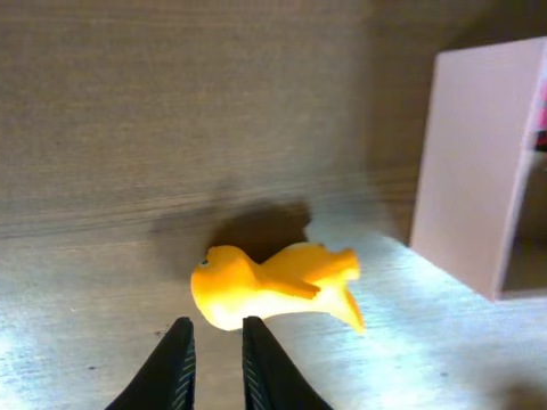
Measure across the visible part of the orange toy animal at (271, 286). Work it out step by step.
Real span ≈ 13.0 cm
Edges: (190, 284), (346, 288)
Span in the image = √((346 − 190)² + (288 − 284)²) = 156 px
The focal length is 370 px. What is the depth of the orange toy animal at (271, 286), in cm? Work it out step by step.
Depth = focal length × real span ÷ span in the image = 370 × 13.0 ÷ 156 = 30.8 cm
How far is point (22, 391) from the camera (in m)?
0.361
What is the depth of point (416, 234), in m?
0.360
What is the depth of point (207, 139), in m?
0.318
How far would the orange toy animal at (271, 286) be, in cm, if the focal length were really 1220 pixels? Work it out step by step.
Depth = focal length × real span ÷ span in the image = 1220 × 13.0 ÷ 156 = 101.7 cm
